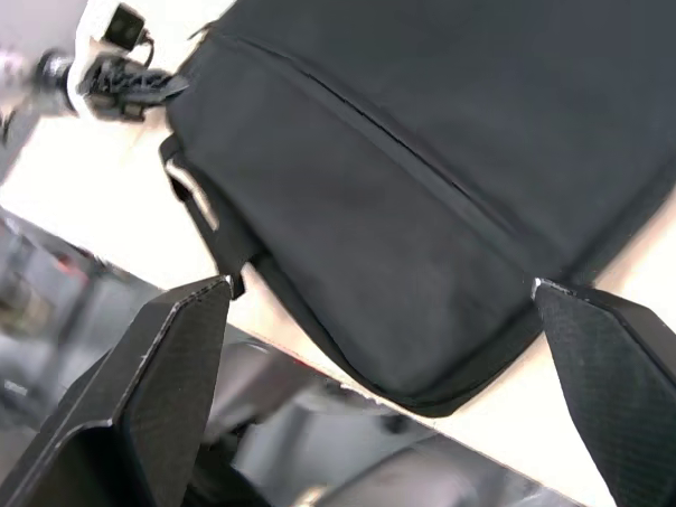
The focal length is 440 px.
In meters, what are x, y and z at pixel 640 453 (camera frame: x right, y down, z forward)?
(0.046, 0.031, 0.065)

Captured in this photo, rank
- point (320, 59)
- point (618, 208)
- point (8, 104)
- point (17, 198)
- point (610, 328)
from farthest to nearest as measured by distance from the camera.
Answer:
1. point (17, 198)
2. point (8, 104)
3. point (320, 59)
4. point (618, 208)
5. point (610, 328)

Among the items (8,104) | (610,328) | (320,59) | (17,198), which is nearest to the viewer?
(610,328)

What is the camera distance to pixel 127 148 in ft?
1.596

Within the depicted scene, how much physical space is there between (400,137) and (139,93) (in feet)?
0.956

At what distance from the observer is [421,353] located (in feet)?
0.807

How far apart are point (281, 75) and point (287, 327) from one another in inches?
7.63

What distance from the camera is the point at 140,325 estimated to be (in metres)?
0.073

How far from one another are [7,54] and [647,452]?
0.585 m

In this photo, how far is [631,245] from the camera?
9.68 inches

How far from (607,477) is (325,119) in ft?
0.889

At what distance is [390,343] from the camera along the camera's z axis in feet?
0.839

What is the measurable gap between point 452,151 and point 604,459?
0.681 feet

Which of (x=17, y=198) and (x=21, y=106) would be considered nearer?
(x=21, y=106)

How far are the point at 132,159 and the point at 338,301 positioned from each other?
1.050 feet

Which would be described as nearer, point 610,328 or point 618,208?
point 610,328

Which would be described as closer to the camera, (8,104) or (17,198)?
(8,104)

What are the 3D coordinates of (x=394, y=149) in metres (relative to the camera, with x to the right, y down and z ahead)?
(0.035, -0.065, 0.273)

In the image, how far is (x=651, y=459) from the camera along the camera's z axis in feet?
0.206

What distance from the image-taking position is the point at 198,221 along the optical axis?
356 millimetres

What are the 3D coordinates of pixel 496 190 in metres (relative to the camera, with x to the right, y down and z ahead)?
(0.088, -0.035, 0.242)

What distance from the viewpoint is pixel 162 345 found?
0.069 meters

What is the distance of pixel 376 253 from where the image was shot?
0.885 feet
